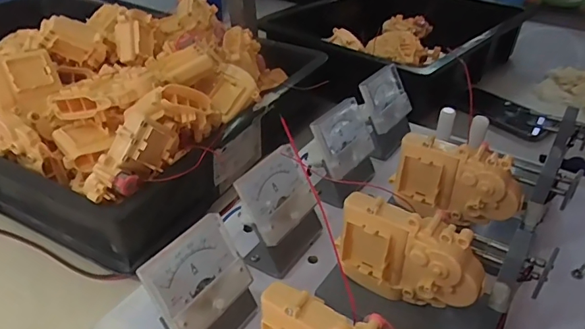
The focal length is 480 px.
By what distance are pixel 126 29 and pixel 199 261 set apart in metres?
0.351

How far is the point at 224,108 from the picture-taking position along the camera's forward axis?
56.7 centimetres

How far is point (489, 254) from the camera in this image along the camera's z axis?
0.307 metres

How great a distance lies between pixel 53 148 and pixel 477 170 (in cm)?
40.7

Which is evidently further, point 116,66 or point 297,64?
point 297,64

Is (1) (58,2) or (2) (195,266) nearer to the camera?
(2) (195,266)

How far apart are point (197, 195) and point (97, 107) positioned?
135 millimetres

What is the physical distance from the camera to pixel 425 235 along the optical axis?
300mm

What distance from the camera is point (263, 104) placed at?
55.6 cm

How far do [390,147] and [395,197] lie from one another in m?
0.094

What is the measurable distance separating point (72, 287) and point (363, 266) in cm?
27.5

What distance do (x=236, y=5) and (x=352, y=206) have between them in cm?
48.4

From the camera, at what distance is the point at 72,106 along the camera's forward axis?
0.472 metres

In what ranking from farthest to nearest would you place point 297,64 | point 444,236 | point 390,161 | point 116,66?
point 297,64
point 116,66
point 390,161
point 444,236

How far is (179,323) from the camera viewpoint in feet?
0.934

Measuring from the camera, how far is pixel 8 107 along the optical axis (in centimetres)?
49.0

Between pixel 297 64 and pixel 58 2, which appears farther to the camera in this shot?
pixel 58 2

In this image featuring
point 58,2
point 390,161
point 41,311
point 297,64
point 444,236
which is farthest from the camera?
point 58,2

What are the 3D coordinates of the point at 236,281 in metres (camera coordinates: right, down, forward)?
(-0.037, 0.077, 0.319)

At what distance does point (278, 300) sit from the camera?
0.846ft

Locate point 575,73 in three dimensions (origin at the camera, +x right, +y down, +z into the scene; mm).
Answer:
(470, -152, 800)

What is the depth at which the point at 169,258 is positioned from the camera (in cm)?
29.2

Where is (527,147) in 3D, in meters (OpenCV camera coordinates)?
(0.322, -0.023, 0.660)
